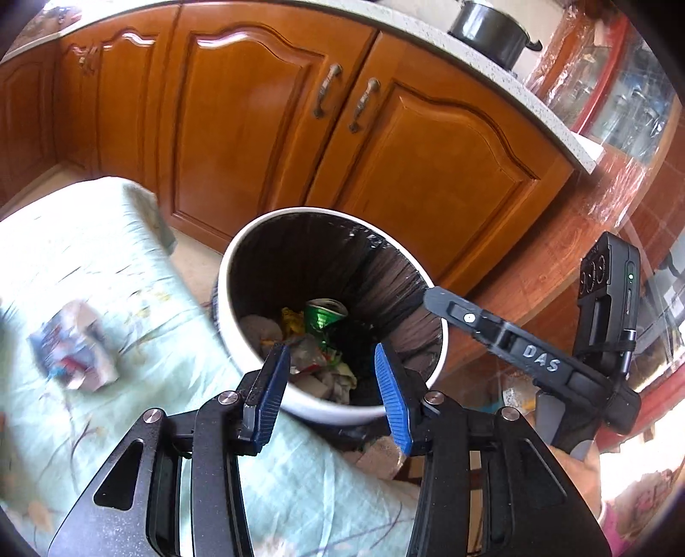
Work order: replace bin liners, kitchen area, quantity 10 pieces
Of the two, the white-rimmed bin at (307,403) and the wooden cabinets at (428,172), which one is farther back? wooden cabinets
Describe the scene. A black gripper with blue-padded fingers is held over a kitchen area, facing an open bin lined with a black bag and holding some rubbish. A pale cloth with a crumpled wrapper on it lies to the left. Glossy wooden cabinets with a speckled countertop stand behind.
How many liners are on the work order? The work order lists 10 pieces.
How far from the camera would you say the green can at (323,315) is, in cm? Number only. 29.3
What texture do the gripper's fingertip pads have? Fine ridges
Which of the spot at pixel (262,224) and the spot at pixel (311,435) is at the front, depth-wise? spot at pixel (311,435)
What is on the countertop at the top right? Pot
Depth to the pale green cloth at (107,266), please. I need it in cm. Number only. 16.0
